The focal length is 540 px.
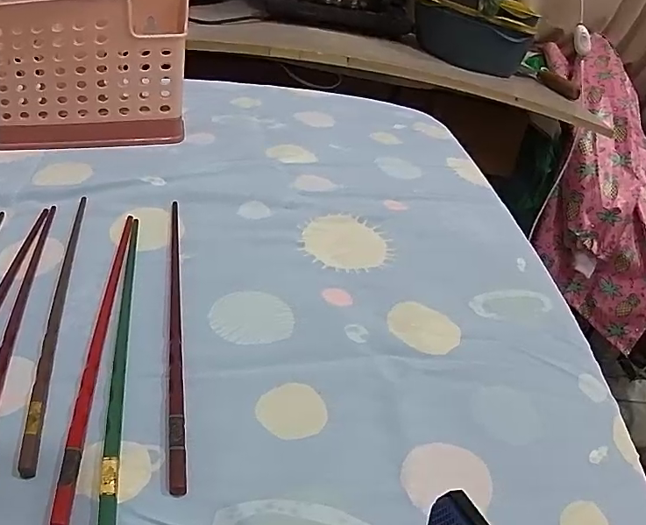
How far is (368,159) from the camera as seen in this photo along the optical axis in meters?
0.53

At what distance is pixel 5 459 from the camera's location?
7.92 inches

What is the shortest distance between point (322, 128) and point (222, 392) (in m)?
0.38

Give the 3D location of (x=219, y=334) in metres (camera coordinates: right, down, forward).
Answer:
(-0.057, 0.039, 0.294)

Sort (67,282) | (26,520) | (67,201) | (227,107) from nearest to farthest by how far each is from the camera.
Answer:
(26,520) < (67,282) < (67,201) < (227,107)

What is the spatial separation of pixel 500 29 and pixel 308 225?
66.7 centimetres

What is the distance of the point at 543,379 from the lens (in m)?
0.31

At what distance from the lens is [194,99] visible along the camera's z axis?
604mm

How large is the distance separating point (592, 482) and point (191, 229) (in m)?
0.30

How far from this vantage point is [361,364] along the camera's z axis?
29.5 centimetres

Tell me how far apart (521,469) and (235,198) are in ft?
0.92

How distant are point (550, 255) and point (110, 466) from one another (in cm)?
101.2

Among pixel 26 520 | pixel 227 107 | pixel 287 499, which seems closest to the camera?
pixel 26 520

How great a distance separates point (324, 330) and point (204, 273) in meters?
0.09

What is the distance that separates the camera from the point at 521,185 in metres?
1.06

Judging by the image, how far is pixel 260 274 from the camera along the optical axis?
0.34 m

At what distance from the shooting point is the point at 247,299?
1.056 ft

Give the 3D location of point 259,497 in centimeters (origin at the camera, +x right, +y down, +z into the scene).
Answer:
(-2.5, 10.0, 21.6)

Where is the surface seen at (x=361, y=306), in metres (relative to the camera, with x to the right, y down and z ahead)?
(0.024, 0.027, 0.336)

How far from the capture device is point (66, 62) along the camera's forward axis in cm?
42.1

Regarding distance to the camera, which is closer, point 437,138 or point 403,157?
point 403,157

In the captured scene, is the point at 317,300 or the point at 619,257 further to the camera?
the point at 619,257
